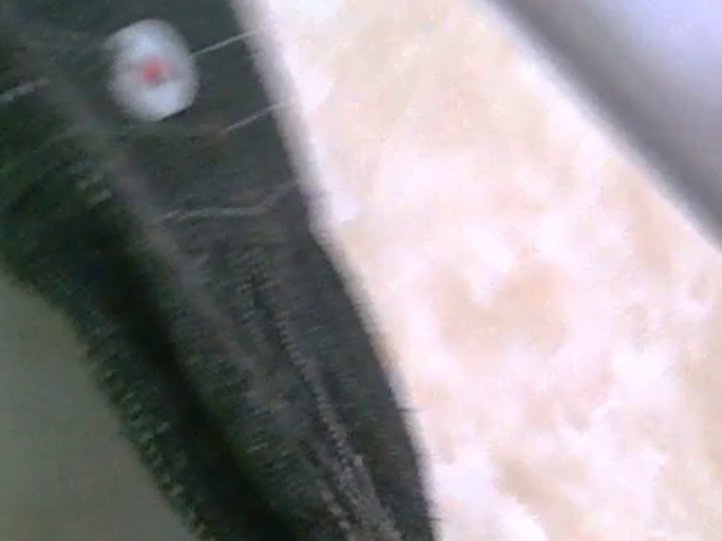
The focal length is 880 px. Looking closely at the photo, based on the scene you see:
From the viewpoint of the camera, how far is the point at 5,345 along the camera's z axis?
4.90 inches

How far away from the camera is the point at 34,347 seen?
0.127 metres

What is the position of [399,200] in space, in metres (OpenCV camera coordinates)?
(0.007, -0.013, 0.164)

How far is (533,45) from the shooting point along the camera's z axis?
0.186m

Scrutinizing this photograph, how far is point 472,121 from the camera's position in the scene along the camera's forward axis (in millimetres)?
174

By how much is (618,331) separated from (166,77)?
4.69 inches

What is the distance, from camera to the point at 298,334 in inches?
5.53

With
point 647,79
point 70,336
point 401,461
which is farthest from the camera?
point 647,79

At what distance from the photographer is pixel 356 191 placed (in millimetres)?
158

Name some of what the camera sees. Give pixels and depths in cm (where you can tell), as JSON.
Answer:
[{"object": "white button", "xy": [146, 65], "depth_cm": 12.9}, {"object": "dark cloth", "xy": [159, 209]}]

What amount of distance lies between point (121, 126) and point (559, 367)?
0.109 meters

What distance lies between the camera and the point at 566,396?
0.191 metres

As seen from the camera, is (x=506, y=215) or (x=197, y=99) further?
(x=506, y=215)

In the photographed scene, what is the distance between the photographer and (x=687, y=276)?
0.215 metres

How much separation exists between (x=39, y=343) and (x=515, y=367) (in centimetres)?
9.6

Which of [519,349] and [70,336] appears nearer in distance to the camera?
[70,336]

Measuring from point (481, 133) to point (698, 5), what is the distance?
0.182 ft

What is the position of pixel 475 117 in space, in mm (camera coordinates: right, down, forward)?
(23, -30, 174)
